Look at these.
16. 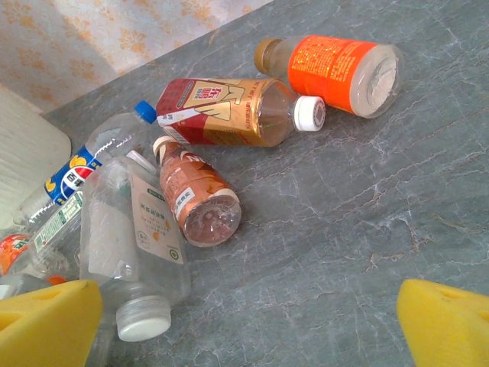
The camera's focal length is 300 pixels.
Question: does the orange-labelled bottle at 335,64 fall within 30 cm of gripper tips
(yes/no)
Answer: Yes

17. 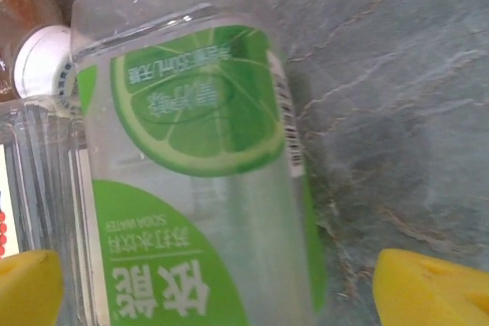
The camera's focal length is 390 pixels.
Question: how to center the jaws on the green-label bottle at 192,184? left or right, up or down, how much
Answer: Left: 0.6 cm and up: 1.8 cm

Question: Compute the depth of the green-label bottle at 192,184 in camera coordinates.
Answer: 9.2 cm

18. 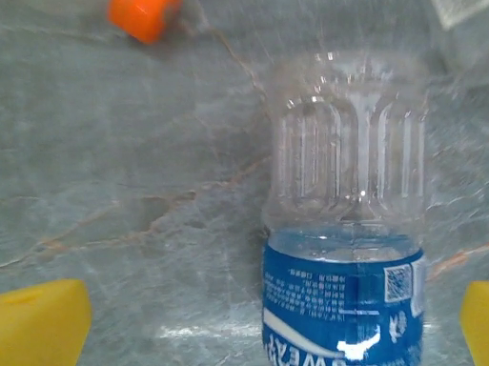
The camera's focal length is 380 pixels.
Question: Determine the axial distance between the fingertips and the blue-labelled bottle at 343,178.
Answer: 4.5 cm

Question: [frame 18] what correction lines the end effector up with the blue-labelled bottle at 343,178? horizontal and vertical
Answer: Right: 2.4 cm and up: 1.0 cm

